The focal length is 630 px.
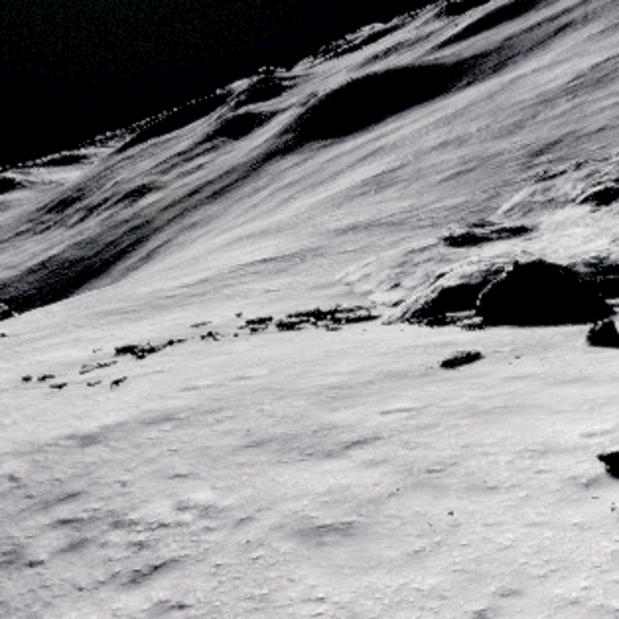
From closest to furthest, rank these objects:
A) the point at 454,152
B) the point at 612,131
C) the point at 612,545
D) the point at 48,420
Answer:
the point at 612,545 < the point at 48,420 < the point at 612,131 < the point at 454,152

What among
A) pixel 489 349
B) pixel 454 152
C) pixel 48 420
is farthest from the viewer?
pixel 454 152

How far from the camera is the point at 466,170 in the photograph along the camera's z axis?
66925mm

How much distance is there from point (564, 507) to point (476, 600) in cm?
191

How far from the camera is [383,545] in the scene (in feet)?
27.2

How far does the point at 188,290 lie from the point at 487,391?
36.9m

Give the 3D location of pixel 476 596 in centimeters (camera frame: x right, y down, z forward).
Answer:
(165, 299, 690)

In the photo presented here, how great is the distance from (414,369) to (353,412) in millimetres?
2939

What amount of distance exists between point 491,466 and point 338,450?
285 cm

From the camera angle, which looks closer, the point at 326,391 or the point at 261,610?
the point at 261,610

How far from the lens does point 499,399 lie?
12077 millimetres

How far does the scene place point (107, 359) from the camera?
89.1ft

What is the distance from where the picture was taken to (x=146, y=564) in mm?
9108

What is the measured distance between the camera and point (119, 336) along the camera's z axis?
34260 mm

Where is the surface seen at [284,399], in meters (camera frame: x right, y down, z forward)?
(-0.69, 2.21, 15.35)

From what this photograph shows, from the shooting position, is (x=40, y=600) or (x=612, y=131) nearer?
(x=40, y=600)

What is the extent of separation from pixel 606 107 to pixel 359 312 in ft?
172

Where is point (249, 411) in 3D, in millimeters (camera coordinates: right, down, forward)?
(-1513, 2458, 14989)

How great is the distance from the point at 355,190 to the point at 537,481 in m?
72.3

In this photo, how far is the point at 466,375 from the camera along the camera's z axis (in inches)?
565

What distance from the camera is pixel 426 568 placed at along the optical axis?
7.63m

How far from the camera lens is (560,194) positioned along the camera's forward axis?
41448mm

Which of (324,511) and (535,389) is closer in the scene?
(324,511)
